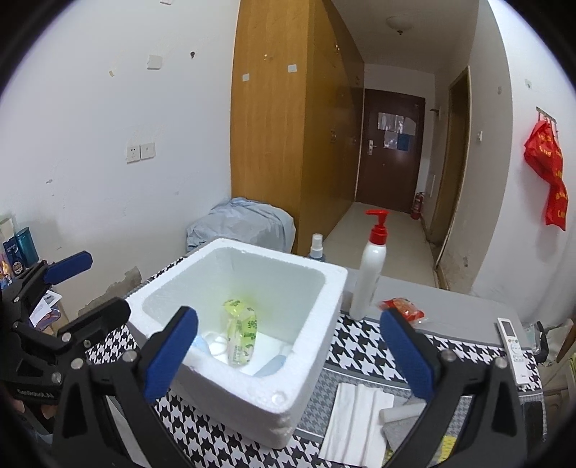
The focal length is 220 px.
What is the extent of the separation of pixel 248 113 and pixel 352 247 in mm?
1618

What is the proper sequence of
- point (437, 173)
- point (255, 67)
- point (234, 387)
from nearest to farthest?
point (234, 387)
point (255, 67)
point (437, 173)

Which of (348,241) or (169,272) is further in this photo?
(348,241)

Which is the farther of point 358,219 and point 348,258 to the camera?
point 358,219

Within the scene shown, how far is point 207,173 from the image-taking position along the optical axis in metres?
1.382

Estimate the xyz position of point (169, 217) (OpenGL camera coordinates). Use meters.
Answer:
(-0.721, 0.165, -1.188)

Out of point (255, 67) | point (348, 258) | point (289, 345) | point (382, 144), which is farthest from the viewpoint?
point (382, 144)

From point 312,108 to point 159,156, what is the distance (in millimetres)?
1009

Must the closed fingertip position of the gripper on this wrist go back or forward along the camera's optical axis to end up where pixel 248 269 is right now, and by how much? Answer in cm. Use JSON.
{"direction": "forward", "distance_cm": 14.8}

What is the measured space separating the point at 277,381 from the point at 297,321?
0.541ft

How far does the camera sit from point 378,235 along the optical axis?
32.1cm

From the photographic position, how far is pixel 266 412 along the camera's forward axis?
10.2 cm

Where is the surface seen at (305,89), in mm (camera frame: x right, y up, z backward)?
(107, 959, -1110)

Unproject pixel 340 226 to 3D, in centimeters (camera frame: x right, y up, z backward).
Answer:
(64.6, 22.5, -269.9)

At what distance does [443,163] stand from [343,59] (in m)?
1.663

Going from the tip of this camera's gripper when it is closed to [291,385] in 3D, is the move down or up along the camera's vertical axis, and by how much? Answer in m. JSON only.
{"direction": "down", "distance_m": 0.050}

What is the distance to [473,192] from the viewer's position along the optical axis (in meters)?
1.201

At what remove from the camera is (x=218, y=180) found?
1.507 m

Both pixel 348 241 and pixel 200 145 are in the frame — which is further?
pixel 348 241

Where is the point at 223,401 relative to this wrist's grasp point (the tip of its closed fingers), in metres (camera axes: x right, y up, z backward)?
(-0.050, -0.081, 0.000)

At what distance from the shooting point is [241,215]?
4.763 feet

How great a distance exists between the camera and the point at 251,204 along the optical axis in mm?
1551

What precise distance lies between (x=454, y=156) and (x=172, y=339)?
2.822 metres

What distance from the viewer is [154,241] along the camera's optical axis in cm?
112.3

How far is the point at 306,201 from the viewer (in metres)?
1.572

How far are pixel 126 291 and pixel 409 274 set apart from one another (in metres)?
2.186

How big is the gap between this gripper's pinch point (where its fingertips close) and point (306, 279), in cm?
12.2
